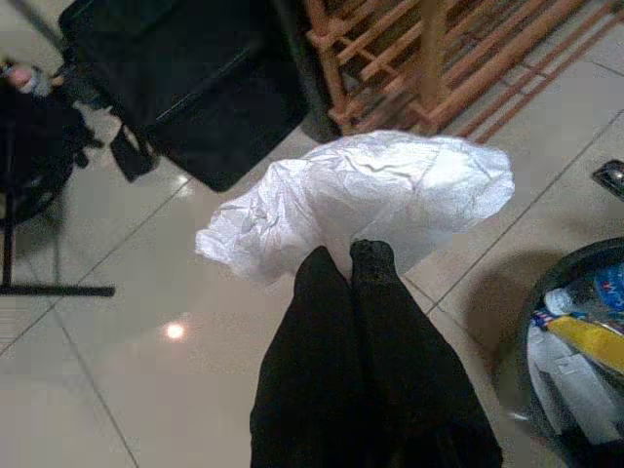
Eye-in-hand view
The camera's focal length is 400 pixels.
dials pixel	dials not visible
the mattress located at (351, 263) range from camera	not in the image
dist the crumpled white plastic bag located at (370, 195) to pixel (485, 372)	23.9 inches
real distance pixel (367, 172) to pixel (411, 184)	0.5 inches
